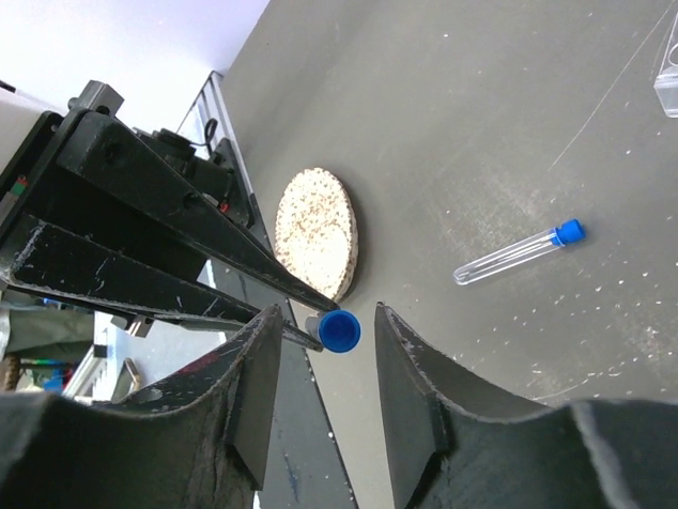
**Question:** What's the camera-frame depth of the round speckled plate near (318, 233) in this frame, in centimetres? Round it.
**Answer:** 43

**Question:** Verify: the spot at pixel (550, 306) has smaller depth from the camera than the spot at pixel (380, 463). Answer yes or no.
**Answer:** Yes

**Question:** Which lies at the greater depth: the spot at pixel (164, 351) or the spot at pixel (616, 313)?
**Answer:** spot at pixel (164, 351)

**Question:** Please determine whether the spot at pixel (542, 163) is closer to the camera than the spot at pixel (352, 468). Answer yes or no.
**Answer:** Yes

